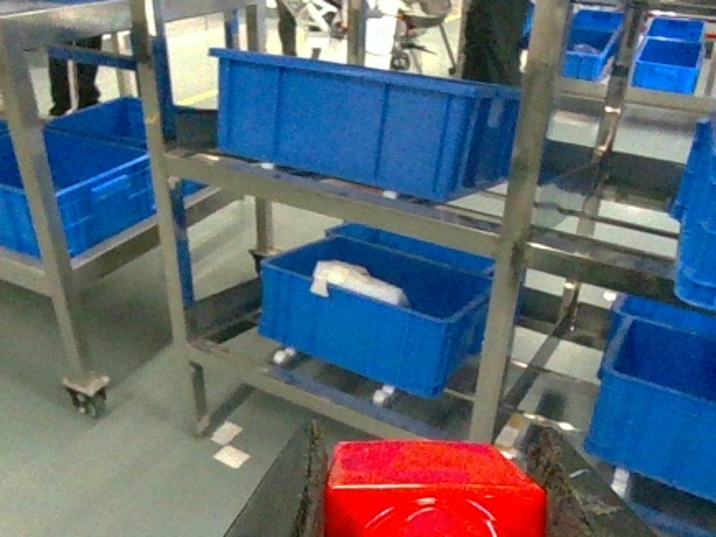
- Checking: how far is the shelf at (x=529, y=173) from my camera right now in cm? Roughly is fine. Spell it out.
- eighty-seven centimetres
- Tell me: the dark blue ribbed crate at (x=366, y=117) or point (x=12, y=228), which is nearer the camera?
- the dark blue ribbed crate at (x=366, y=117)
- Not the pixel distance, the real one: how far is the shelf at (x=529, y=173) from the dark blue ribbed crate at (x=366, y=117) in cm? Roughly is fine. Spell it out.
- thirty centimetres
